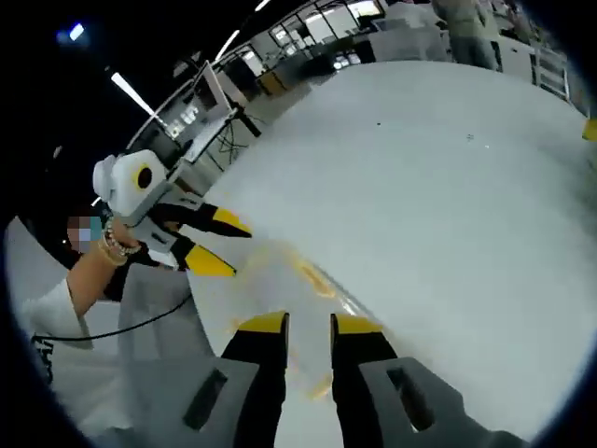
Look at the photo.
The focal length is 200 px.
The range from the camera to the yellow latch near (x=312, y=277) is 27.5 cm.
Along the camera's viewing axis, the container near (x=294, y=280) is 28.8 cm out.
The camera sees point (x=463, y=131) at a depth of 26.4 cm.
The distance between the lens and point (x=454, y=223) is 20.6 cm.
